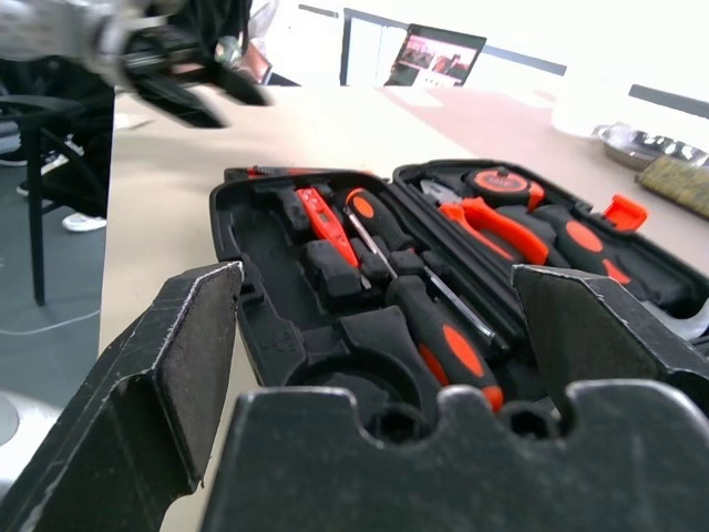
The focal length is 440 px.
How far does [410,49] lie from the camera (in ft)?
3.985

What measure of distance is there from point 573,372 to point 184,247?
0.916ft

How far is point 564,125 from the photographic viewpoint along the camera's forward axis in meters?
0.655

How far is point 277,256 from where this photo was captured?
0.950ft

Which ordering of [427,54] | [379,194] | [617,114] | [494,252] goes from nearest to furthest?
1. [494,252]
2. [379,194]
3. [617,114]
4. [427,54]

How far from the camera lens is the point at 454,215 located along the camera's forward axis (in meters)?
0.330

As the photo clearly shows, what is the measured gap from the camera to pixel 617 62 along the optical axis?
590 mm

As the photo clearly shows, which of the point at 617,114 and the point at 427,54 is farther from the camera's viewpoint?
the point at 427,54

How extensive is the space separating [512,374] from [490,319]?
33 millimetres

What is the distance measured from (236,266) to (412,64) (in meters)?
1.248

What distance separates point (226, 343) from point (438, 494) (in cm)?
6.0

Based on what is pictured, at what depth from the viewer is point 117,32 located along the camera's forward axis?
33.1 cm

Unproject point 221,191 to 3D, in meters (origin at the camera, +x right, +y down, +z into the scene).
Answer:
(-0.094, -0.052, 0.315)

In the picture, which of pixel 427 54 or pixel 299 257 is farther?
pixel 427 54

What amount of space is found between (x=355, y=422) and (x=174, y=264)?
0.268m

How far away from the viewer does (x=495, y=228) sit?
32.3cm

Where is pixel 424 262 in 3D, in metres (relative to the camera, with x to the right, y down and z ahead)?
(0.047, 0.000, 0.280)

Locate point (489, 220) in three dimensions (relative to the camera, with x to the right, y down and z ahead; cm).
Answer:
(10.3, -3.2, 32.7)

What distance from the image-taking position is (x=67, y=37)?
343mm

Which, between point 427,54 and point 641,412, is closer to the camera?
point 641,412

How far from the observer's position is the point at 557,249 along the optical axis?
0.306 meters

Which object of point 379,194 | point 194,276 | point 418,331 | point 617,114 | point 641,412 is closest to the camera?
point 641,412

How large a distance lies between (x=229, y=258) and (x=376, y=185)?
155mm
